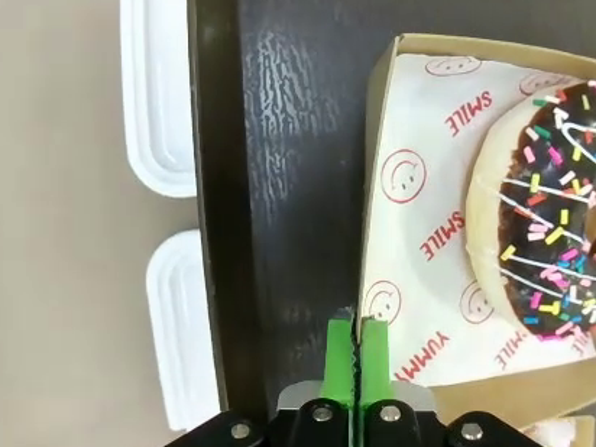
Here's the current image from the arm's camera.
Query: Camera-wise, the sprinkled chocolate donut near (583,217) or the surface at (308,81), which is closer?
Result: The sprinkled chocolate donut near (583,217).
Query: Camera-wise, the surface at (295,345) or the surface at (553,395), which is closer?
Result: The surface at (553,395).
Query: Camera-wise, the surface at (428,269) or the surface at (237,141), which is closer?
Result: The surface at (428,269).
Query: Where along the depth axis is the surface at (207,272), counting from the camera? Use cm. Round it.
Result: 20 cm.
Query: How much distance separates the camera from the surface at (201,84)? Use cm. Round it.
Result: 19 cm.
